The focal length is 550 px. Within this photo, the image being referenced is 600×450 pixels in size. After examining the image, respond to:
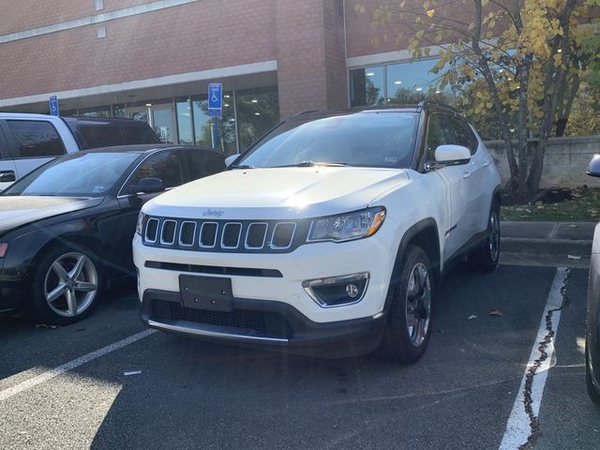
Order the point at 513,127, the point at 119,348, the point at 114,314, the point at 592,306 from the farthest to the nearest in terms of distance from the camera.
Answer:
the point at 513,127, the point at 114,314, the point at 119,348, the point at 592,306

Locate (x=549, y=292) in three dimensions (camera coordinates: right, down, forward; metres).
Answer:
(2.33, 0.63, 5.14)

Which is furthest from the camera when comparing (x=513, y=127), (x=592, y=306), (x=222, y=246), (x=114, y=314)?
(x=513, y=127)

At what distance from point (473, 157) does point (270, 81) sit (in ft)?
31.9

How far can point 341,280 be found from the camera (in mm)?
3039

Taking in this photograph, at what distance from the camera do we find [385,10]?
29.3ft

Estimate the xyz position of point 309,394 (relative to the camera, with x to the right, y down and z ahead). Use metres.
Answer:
(0.06, 1.01, 3.30)

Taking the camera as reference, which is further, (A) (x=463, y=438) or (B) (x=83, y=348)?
(B) (x=83, y=348)

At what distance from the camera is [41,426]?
3.04m

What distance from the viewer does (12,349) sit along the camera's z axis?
4.23 meters

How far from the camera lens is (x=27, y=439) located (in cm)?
291

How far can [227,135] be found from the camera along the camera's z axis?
15898 mm

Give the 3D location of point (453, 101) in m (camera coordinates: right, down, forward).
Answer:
(3.16, -2.54, 11.34)

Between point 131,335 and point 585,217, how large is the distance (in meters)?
6.54

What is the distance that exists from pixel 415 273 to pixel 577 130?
9.06 meters

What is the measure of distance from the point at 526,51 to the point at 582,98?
3.38 metres

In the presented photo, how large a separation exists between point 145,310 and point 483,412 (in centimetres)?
212

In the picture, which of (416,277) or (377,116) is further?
(377,116)

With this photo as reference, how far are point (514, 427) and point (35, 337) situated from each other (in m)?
3.63

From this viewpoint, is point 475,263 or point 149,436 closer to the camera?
point 149,436

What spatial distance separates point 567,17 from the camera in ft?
27.7

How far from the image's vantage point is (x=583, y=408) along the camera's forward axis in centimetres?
301

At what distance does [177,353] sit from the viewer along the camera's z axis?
13.1 feet
